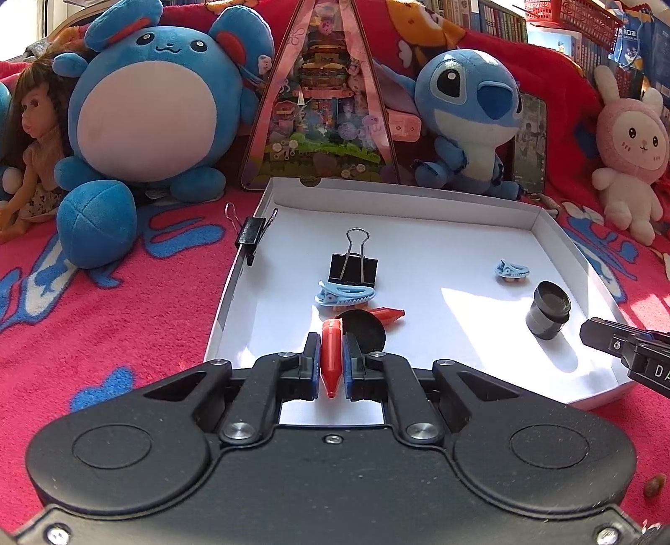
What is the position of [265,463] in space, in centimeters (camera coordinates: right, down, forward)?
(-1.3, 3.8, 4.9)

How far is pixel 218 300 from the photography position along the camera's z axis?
0.672ft

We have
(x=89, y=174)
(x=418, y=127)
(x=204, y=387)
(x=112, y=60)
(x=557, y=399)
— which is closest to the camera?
(x=204, y=387)

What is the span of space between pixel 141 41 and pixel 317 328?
313mm

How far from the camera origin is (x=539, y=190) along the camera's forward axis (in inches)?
16.07

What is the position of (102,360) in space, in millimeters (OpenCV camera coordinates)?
(-149, 63, 155)

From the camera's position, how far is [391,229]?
0.28 metres

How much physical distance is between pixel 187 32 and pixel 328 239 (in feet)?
0.87

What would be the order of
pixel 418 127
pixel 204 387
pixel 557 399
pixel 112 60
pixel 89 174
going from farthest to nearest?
pixel 418 127, pixel 89 174, pixel 112 60, pixel 557 399, pixel 204 387

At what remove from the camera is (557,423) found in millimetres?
51

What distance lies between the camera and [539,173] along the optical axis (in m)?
0.40

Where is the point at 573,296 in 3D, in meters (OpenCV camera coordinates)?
(0.230, 0.031, 0.233)

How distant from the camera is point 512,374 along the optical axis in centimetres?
17.3

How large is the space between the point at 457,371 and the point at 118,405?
9.7 cm

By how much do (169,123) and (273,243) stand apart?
0.509ft

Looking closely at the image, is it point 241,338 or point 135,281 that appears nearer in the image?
point 241,338

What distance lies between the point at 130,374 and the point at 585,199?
24.90 inches

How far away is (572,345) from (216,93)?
389 millimetres

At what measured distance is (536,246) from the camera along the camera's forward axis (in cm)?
28.6

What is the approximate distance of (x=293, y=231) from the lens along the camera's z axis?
0.27m

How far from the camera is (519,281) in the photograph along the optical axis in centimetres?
24.3

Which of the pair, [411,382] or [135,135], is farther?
[135,135]
